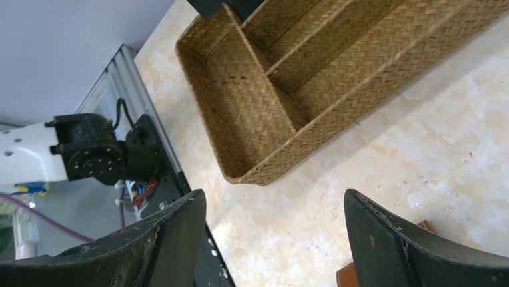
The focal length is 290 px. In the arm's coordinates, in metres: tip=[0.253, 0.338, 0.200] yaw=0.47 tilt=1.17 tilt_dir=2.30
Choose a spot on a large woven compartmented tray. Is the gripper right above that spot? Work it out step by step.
Large woven compartmented tray: pixel (291, 70)
Where the gripper would land: (366, 210)
Error right in the picture ~ -0.065 m
Error up in the picture ~ 0.157 m
Picture right, in the arm's axes = (cos(yaw), sin(yaw)) = (cos(0.47), sin(0.47)) = (0.892, 0.453)
Picture up, in the arm's axes = (-sin(yaw), cos(yaw)) = (-0.453, 0.892)
Move = error right * picture right + error up * picture up = -0.065 * (0.892, 0.453) + 0.157 * (-0.453, 0.892) = (-0.129, 0.111) m
Goal = tip + move = (0.253, 0.338) + (-0.129, 0.111) = (0.124, 0.449) m
Distance to move = sqrt((-0.129)**2 + 0.111**2) = 0.170 m
Lined up (within 0.02 m)? 0.170 >= 0.02, so no
